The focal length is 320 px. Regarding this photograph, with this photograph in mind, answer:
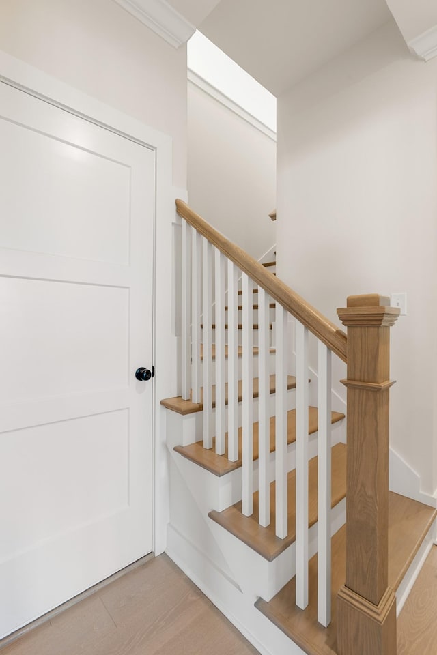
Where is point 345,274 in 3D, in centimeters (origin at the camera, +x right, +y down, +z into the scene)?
(75, -31, 191)

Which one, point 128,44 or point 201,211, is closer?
point 128,44

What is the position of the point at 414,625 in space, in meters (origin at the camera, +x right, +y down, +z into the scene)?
(0.70, 1.07, 1.15)

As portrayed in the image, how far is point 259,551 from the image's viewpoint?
1.05 m

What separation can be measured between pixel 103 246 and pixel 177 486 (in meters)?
1.16

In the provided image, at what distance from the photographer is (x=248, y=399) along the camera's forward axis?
122 cm

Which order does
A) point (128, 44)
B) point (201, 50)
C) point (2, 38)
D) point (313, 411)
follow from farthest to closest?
point (201, 50)
point (313, 411)
point (128, 44)
point (2, 38)

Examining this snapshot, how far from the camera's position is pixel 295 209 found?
2.16 metres

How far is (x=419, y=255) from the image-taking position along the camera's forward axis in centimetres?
161

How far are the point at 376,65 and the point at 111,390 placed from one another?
221 cm

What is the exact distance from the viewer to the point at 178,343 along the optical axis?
164 centimetres

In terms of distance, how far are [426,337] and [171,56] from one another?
1911 mm

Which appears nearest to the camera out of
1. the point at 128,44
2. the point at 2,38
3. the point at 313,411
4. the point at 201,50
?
the point at 2,38

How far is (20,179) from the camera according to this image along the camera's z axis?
117 cm

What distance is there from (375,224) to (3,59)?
1784 mm

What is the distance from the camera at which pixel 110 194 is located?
1403mm

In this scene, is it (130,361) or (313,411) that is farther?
(313,411)

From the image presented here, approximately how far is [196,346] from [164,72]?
1.38 m

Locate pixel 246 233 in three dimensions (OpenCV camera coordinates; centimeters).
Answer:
(28, -92, 313)

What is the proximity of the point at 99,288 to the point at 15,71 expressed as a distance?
810 millimetres

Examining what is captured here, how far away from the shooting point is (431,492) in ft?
5.19

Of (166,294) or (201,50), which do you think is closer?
(166,294)

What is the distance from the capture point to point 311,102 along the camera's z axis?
2.07 meters
